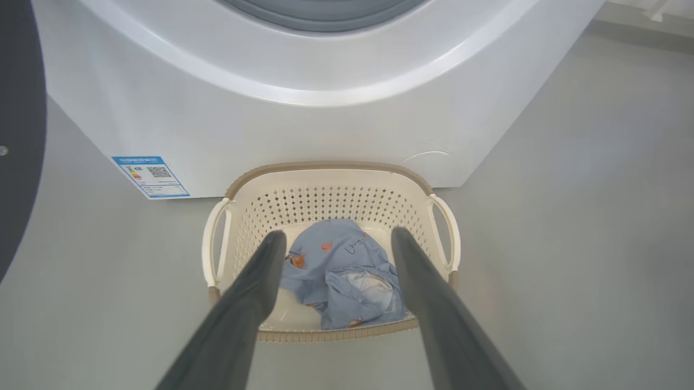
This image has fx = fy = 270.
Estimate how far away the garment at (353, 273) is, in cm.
39.6
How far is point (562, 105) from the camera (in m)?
0.755
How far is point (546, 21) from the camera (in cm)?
25.6
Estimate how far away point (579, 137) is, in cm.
68.4
